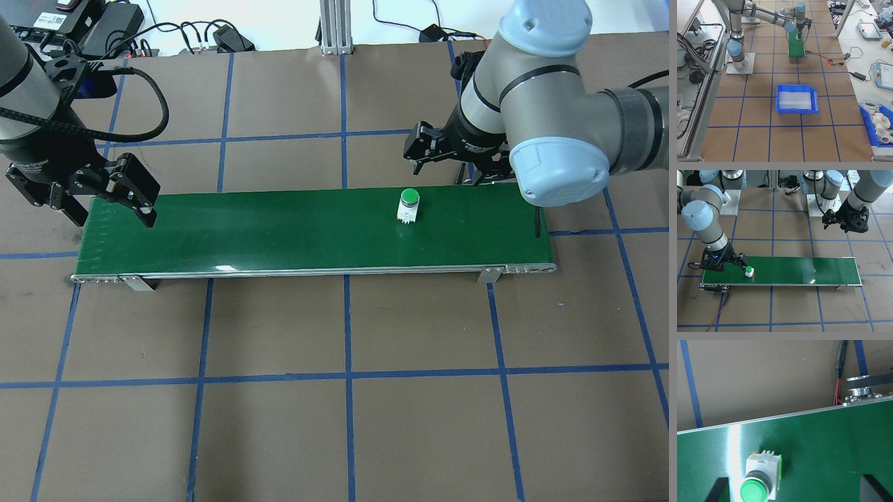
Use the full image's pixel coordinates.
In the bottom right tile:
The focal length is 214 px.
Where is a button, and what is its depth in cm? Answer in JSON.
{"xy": [761, 484], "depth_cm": 20.4}
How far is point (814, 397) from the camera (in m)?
0.294
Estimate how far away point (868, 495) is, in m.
0.132
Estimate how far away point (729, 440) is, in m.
0.245
